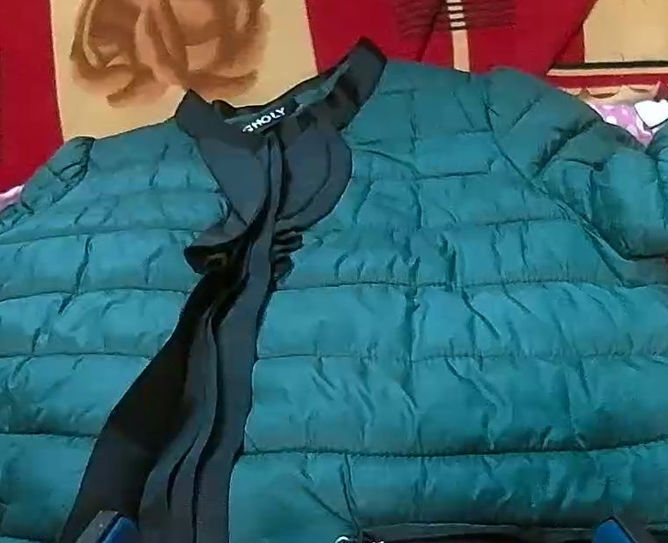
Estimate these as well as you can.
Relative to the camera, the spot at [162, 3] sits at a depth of 44.9 cm.
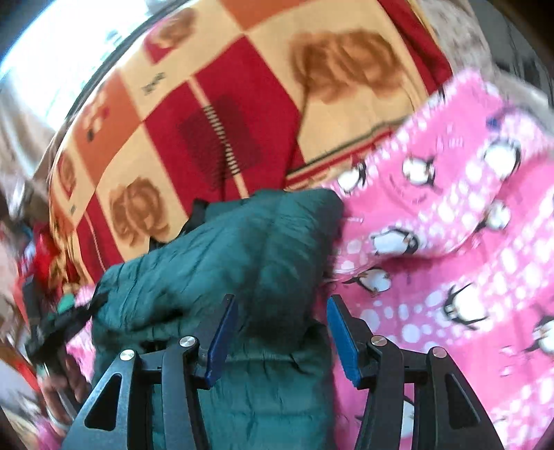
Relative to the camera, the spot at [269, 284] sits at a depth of 17.0 cm.
